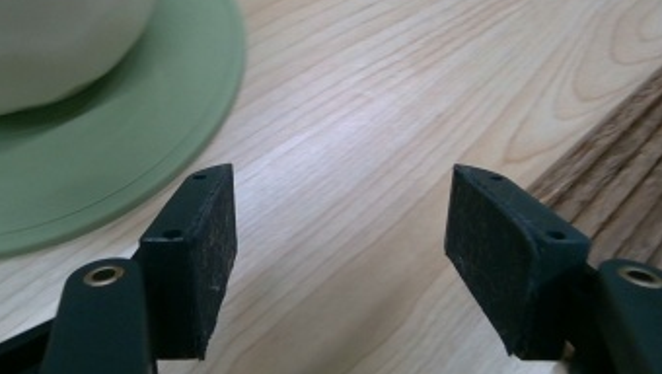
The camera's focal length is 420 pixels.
### Give the pixel coordinates of any mat.
84,162

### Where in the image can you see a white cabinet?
can't see any white cabinet

